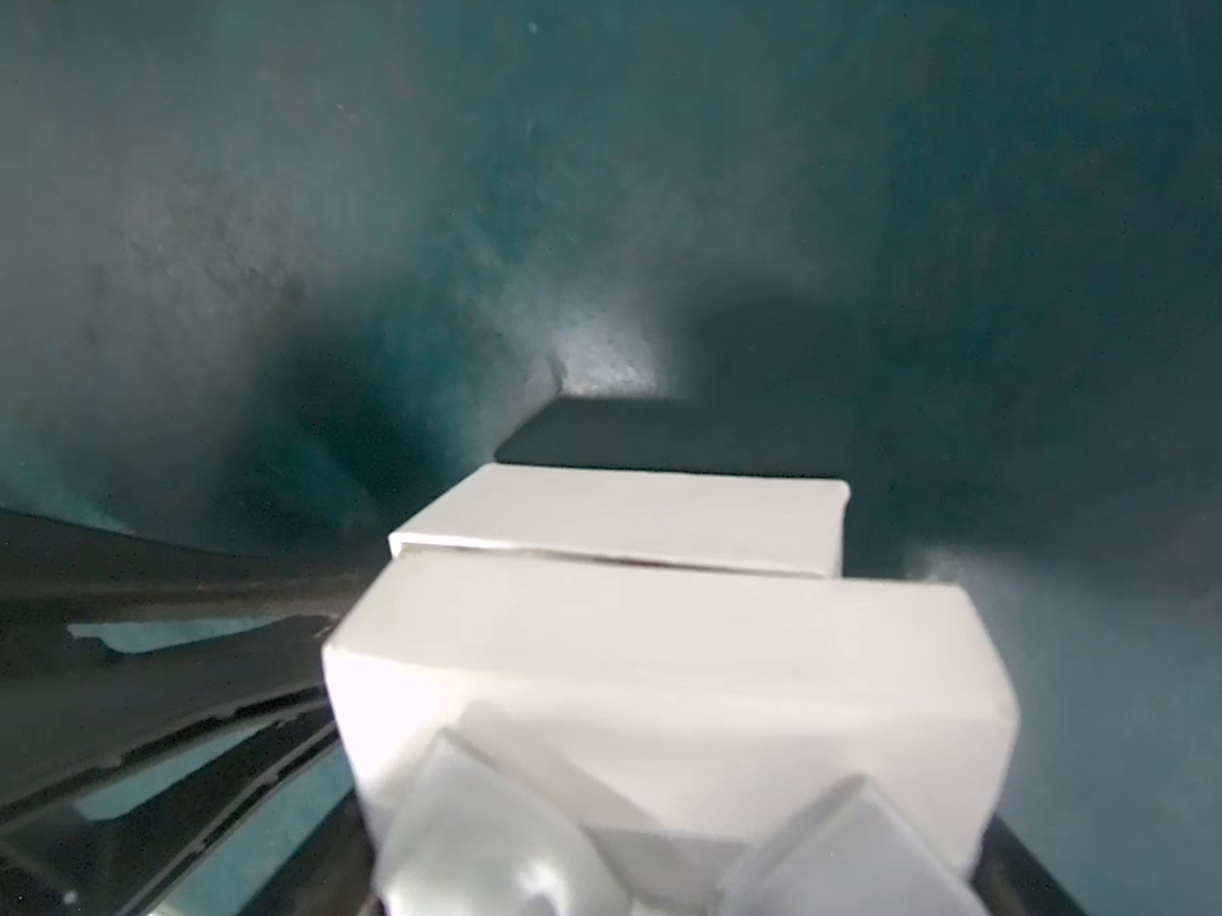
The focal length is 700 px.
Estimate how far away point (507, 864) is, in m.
0.067
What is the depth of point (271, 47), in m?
0.135
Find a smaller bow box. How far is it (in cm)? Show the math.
Pixel: (677, 745)
Edge pixels: (343, 743), (1007, 764)
Span in pixels = sqrt((1007 - 343)**2 + (764 - 743)**2) = 664 px
True span ~ 6.5 cm
Distance = focal length * true span / span in pixels = 700 * 6.5 / 664 = 6.9 cm
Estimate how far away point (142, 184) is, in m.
0.155
